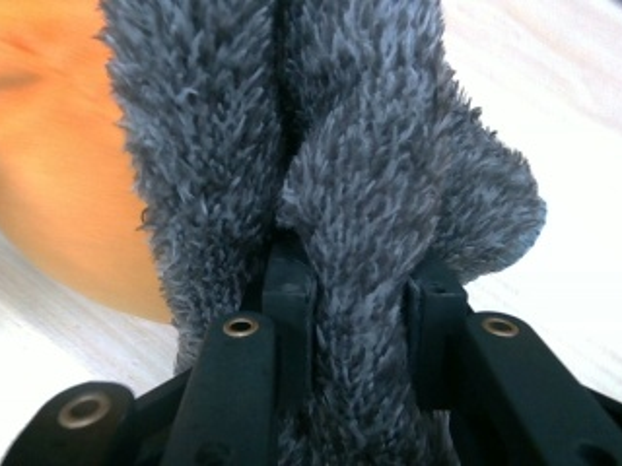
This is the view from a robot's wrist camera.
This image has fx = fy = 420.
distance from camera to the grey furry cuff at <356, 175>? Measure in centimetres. About 7.3cm from the camera.
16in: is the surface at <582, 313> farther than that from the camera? no
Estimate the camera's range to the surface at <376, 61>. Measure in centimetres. Depth: 7.0cm.
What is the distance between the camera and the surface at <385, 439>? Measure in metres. It's 0.074m away.
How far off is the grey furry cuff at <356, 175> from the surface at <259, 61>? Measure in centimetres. It comes to 2.6cm.
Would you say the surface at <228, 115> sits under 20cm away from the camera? yes
